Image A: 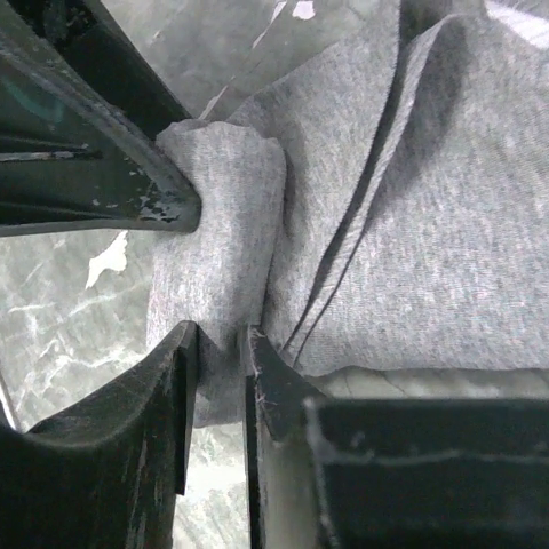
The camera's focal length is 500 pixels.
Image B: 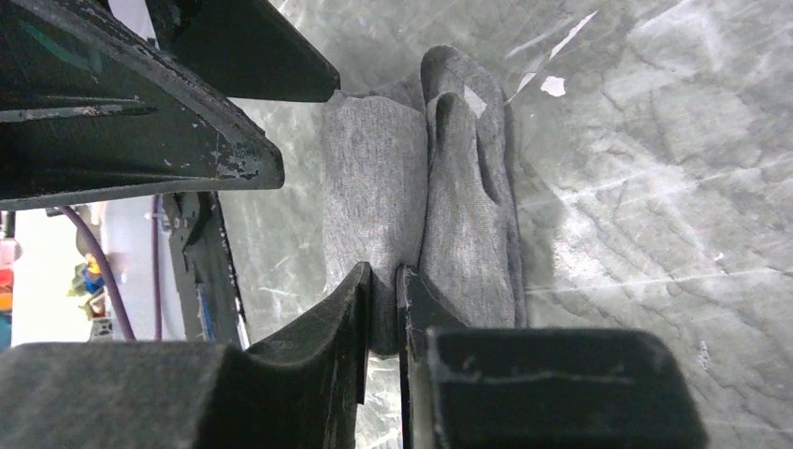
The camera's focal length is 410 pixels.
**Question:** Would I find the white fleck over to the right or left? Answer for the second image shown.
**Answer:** right

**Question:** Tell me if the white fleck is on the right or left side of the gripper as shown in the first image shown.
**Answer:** left

